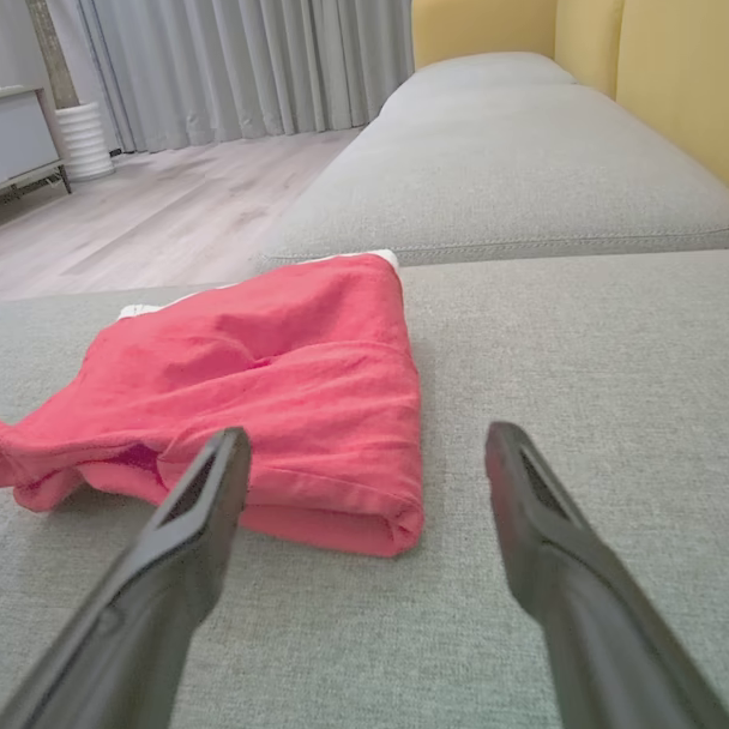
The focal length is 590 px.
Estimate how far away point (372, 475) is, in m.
0.20
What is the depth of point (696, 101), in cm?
84.0
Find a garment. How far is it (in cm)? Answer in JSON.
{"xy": [276, 356], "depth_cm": 26.4}
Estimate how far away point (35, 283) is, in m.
1.79
